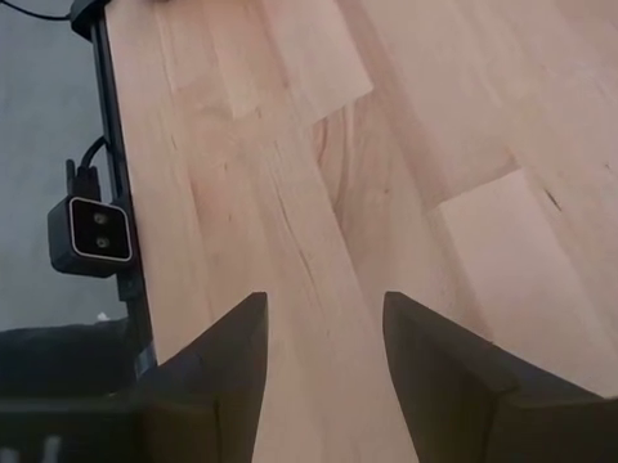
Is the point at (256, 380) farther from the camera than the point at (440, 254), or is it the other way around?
point at (440, 254)

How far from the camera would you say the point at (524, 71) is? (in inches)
8.2

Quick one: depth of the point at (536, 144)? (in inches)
7.8

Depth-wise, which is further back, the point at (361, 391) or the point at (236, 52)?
point at (236, 52)

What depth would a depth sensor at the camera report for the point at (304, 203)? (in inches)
9.7

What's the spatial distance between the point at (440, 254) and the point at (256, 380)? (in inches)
5.7

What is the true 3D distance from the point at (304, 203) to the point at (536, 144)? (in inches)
4.8

